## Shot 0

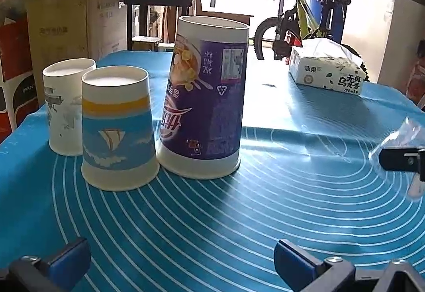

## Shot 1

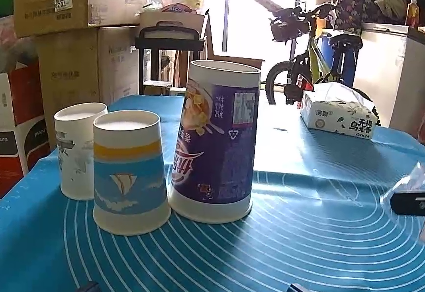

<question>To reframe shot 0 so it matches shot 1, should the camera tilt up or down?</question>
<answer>up</answer>
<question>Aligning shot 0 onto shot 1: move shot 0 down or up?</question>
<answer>down</answer>
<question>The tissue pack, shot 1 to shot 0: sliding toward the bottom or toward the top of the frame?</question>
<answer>toward the top</answer>
